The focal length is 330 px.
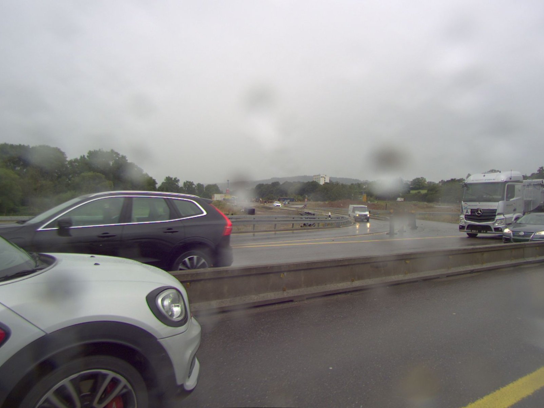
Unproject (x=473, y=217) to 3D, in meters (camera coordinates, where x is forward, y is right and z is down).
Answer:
(18.94, 11.40, 0.73)

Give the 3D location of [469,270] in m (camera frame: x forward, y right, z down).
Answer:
(7.84, 4.63, 1.49)

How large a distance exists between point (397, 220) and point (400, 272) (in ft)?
57.8

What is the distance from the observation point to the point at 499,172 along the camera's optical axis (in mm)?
18340

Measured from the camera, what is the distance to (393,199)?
76.6ft

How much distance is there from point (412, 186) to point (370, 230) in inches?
158

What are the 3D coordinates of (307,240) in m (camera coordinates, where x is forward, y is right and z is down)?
(14.05, 1.56, 1.47)

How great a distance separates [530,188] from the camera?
20175mm

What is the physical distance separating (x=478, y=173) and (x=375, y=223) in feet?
22.6

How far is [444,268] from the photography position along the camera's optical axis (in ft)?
24.7

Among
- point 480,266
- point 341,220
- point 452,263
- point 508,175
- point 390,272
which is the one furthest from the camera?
point 341,220

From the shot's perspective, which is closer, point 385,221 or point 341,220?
point 385,221

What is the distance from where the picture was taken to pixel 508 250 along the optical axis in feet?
30.4

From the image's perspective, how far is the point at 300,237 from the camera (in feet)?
50.6

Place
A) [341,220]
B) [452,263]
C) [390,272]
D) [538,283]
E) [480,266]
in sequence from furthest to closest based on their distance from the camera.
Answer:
[341,220], [538,283], [480,266], [452,263], [390,272]

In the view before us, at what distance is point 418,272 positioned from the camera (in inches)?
277

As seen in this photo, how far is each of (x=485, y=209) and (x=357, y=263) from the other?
52.3 ft

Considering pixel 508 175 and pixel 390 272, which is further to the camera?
pixel 508 175

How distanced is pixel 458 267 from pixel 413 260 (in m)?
1.61

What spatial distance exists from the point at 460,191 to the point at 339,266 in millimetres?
16725

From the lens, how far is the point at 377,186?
2369cm

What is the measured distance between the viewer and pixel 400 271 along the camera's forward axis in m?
6.74

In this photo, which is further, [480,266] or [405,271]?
[480,266]
